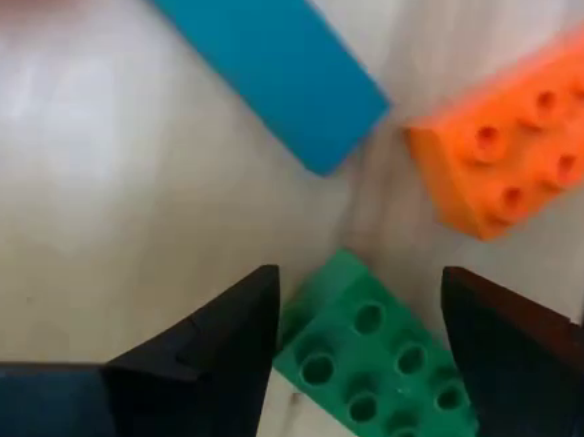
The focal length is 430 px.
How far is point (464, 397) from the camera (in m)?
0.112
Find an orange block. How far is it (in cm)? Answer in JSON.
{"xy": [558, 119], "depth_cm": 10.0}
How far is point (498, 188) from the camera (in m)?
0.101
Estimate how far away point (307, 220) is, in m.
0.113
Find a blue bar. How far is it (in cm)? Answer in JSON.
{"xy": [258, 53], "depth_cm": 8.9}
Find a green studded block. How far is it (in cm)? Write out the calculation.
Position in the image: (378, 365)
Edges: (336, 418), (424, 327)
Apparent size = sqrt((424 - 336)**2 + (418 - 327)**2) = 127 px
Physical size ~ 3.1 cm
Distance from the camera = focal length * physical size / apparent size = 430 * 3.1 / 127 = 10.5 cm
